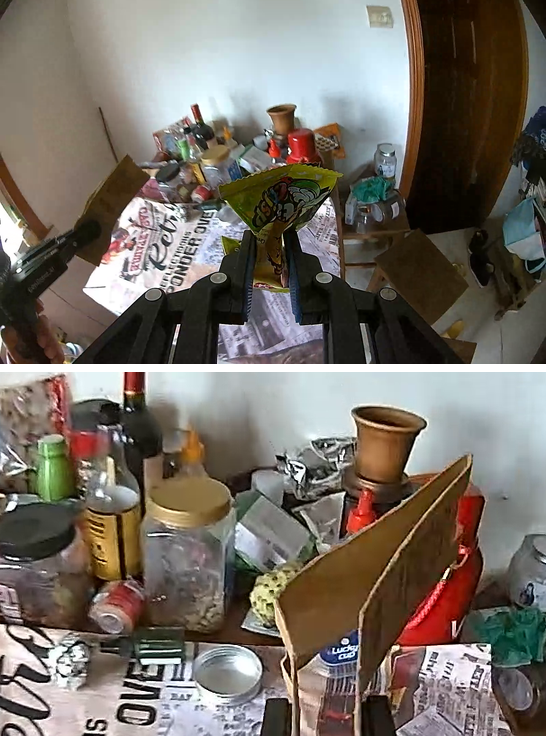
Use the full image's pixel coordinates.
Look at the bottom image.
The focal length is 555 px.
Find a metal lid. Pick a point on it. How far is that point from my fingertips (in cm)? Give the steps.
Where the fingertips would meet: at (327, 720), depth ≈ 13.1 cm
Metal lid: at (225, 671), depth ≈ 55.8 cm
Ahead = object depth − fingertip depth = 55.8 − 13.1 = 42.7 cm
Right of the fingertips ≈ -10.5 cm
Down from the fingertips ≈ 6.3 cm
Straight-line distance = √(ahead² + right² + down²) = √(42.7² + (-10.5)² + 6.3²) = 44.4 cm
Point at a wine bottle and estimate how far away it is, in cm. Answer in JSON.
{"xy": [141, 420], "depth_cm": 60.4}
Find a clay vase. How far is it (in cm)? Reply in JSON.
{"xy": [386, 442], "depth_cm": 58.2}
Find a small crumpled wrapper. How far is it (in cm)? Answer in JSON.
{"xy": [72, 660], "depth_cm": 49.0}
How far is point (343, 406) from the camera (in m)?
0.783
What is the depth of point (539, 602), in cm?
91.6
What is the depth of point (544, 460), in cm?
86.6
